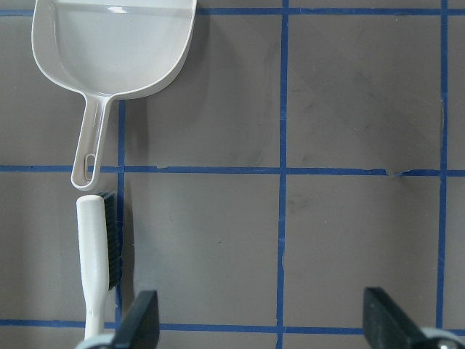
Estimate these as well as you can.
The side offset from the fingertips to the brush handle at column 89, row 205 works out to 21 centimetres left.
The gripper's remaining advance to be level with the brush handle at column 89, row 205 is 29 centimetres.
